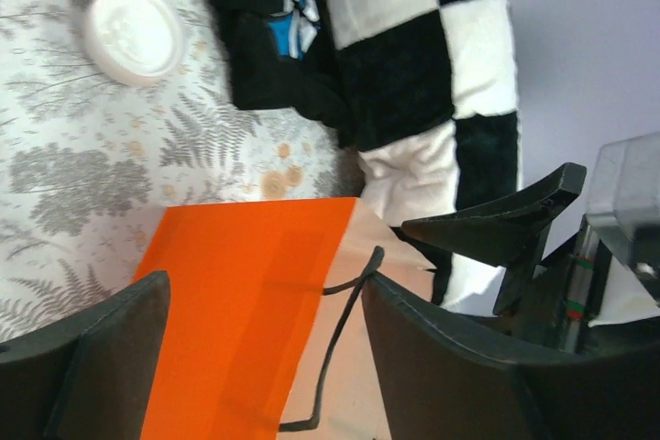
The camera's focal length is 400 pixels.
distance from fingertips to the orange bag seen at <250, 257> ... 15 cm
